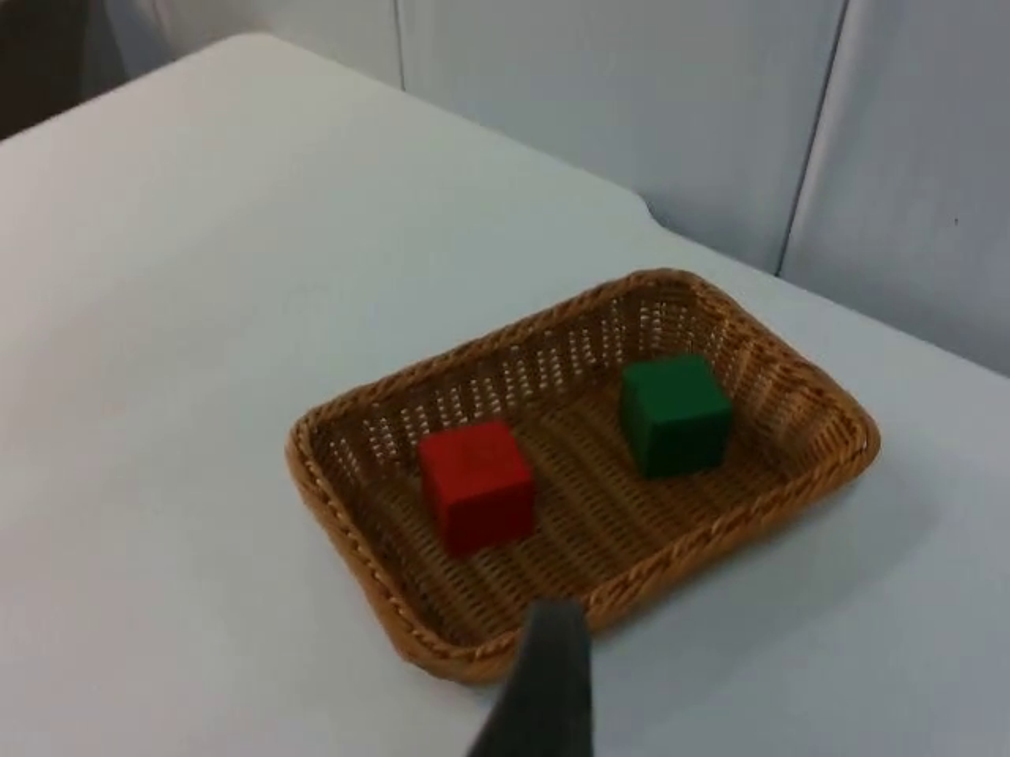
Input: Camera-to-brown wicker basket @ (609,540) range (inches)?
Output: ~21.3 in
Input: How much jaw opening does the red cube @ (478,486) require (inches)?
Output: ~2.3 in
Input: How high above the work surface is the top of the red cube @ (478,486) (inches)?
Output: ~2.5 in
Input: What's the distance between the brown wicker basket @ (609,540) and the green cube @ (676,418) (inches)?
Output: ~3.1 in
